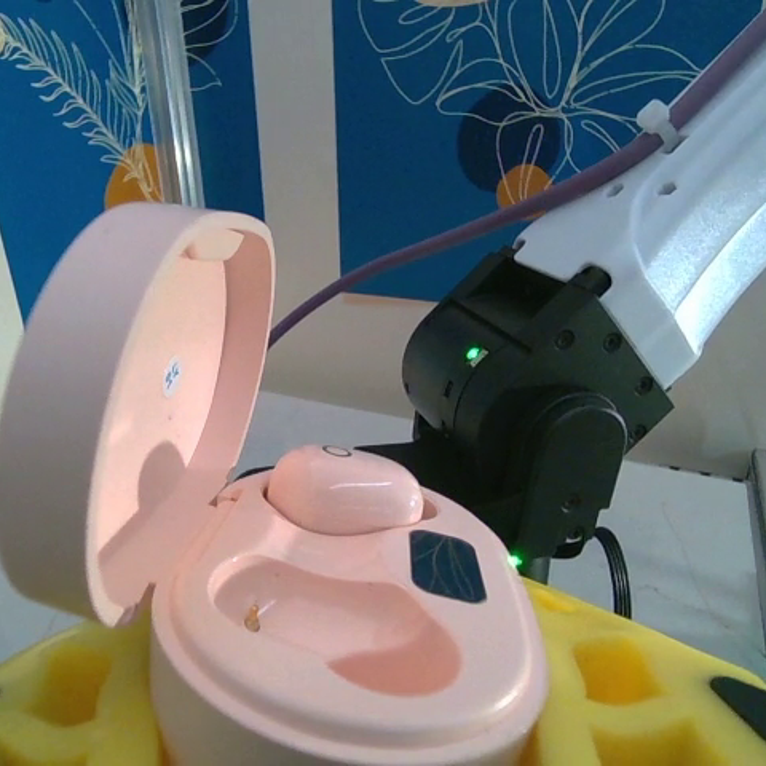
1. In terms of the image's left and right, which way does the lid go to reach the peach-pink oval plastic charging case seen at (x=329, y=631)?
right
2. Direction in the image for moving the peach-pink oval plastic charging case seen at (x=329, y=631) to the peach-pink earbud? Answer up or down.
up
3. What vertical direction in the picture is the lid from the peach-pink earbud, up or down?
up
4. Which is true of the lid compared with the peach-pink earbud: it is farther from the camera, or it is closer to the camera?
closer
